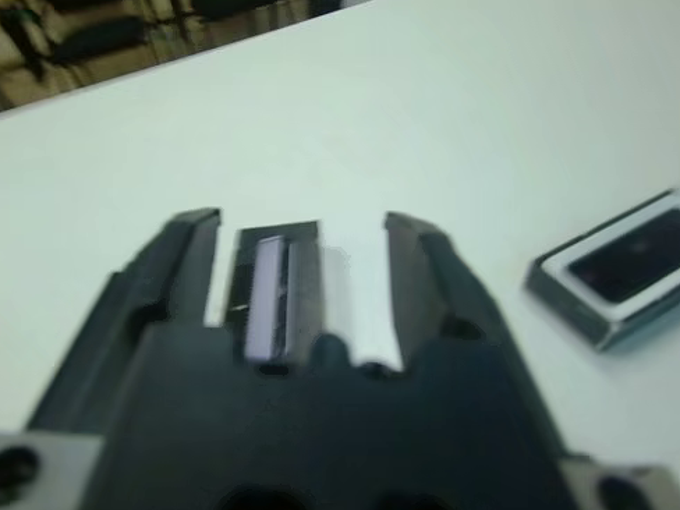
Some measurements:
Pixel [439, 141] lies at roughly 34.5 centimetres from the camera.
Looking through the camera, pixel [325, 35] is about 54.4 centimetres away.
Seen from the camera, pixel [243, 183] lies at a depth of 33.6 centimetres.
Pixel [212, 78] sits 49.7 centimetres from the camera.
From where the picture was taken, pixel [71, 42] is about 185.0 centimetres away.
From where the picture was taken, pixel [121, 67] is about 223.7 centimetres away.
